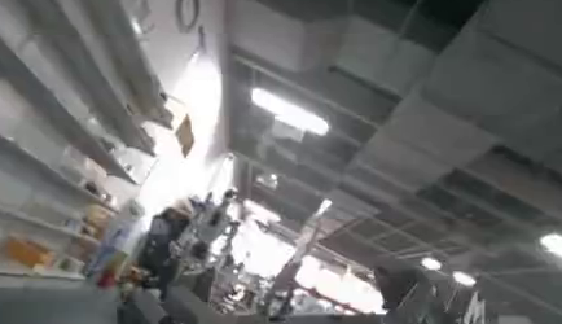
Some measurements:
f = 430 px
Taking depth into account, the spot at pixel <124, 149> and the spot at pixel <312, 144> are 4.34 meters apart.
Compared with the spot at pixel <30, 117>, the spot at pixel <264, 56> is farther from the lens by 3.16 meters.
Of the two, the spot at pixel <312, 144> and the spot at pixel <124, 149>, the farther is the spot at pixel <312, 144>.
